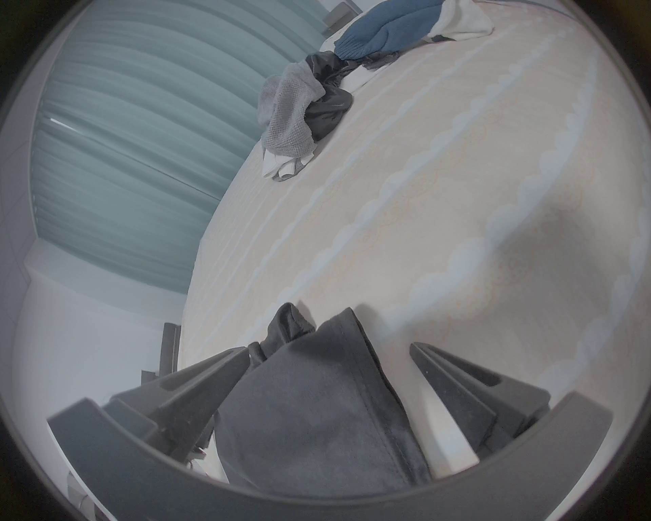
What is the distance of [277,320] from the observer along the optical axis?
13.7 centimetres

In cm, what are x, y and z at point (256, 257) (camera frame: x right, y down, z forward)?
(-10.8, -0.6, 26.4)

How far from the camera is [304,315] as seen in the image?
0.491 feet

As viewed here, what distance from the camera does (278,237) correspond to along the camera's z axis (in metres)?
0.230

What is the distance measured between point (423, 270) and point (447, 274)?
14 mm

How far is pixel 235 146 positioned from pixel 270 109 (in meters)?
1.218

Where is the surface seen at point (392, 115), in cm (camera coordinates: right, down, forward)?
(7.4, -16.0, 15.1)

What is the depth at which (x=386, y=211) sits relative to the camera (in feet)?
0.406

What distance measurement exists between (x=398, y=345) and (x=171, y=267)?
2.454 m

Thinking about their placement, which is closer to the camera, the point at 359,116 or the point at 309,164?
the point at 359,116

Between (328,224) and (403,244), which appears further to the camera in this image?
(328,224)

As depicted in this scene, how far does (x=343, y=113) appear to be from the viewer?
23.0 cm

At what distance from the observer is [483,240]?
7.4 cm

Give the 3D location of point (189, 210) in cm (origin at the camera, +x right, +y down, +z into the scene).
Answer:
(-123.8, -46.5, 131.3)

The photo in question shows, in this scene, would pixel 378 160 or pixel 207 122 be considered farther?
pixel 207 122

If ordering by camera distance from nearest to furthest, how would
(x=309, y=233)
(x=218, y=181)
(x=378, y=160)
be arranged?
(x=378, y=160), (x=309, y=233), (x=218, y=181)

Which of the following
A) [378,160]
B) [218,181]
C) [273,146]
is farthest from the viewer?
[218,181]

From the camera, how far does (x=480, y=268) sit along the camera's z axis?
0.236 ft

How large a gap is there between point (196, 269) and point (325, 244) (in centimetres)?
106.7

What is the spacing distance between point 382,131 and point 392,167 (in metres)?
0.061

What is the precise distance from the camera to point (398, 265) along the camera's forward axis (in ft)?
0.346

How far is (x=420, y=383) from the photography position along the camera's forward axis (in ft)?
0.244

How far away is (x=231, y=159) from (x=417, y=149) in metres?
1.486
